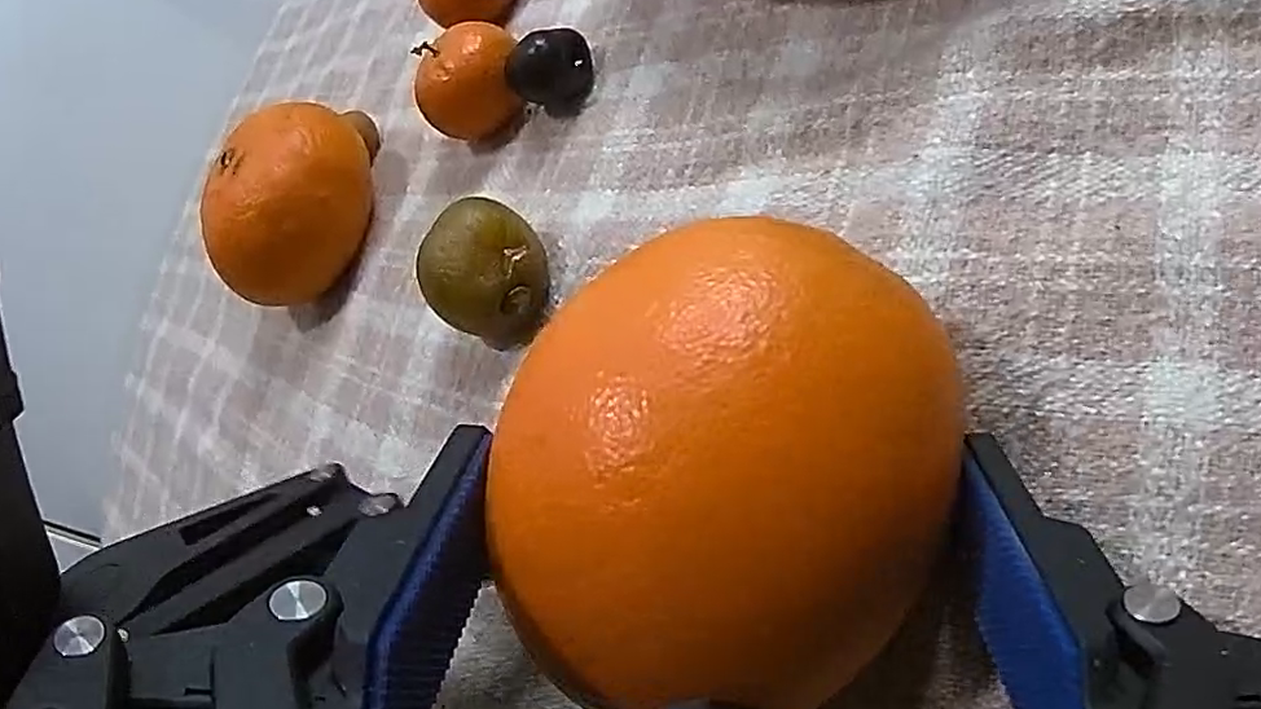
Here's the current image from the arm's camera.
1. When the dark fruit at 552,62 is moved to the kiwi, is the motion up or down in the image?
Down
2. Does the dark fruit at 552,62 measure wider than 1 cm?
Yes
